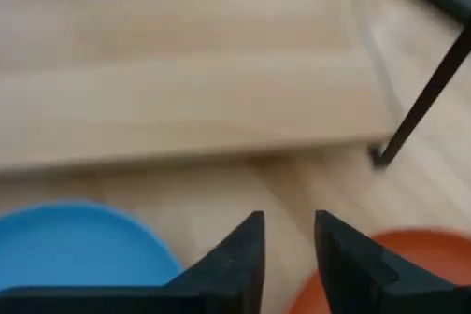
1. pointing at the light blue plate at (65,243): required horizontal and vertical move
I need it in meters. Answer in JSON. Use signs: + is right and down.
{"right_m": -0.137, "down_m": 0.055}
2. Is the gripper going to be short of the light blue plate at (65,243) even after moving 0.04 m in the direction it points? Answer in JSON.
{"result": true}
